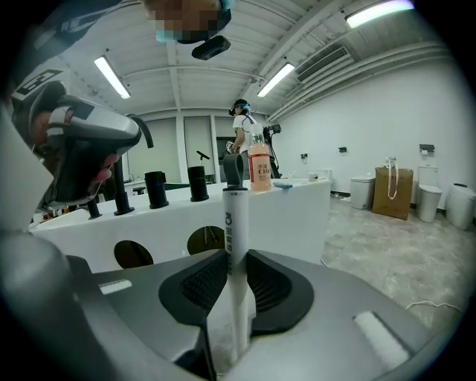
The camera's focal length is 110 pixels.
Depth of the orange bottle from the viewer?
Measured from the camera, the orange bottle is 0.282 metres away.
To pick up the orange bottle, how wide is it across?
The orange bottle measures 0.056 metres across.
